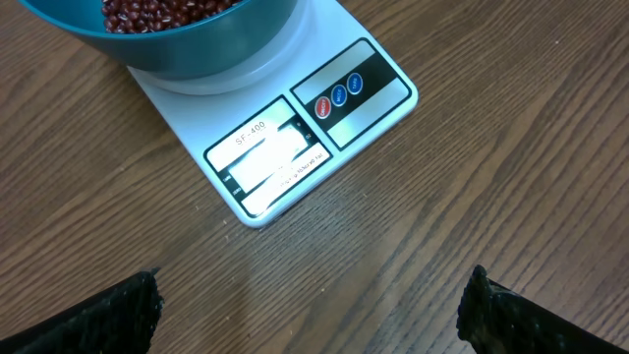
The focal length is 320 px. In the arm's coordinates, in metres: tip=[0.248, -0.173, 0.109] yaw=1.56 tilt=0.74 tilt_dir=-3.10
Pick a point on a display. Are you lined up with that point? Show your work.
Display: pixel (267, 161)
Going straight down, the gripper lands at: (320, 280)
Offset right in the picture ≈ -0.036 m
Offset up in the picture ≈ 0.075 m
Picture right, in the arm's axes = (cos(yaw), sin(yaw)) = (cos(1.56), sin(1.56)) = (0.011, 1.000)
Picture up, in the arm's axes = (-sin(yaw), cos(yaw)) = (-1.000, 0.011)
Move = offset right × picture right + offset up × picture up = -0.036 × (0.011, 1.000) + 0.075 × (-1.000, 0.011) = (-0.075, -0.035) m
New position = tip + move = (0.248, -0.173) + (-0.075, -0.035) = (0.173, -0.208) m
Distance to move = √((-0.075)² + (-0.035)²) = 0.083 m
Lined up (within 0.02 m)? 0.083 ≥ 0.02, so no
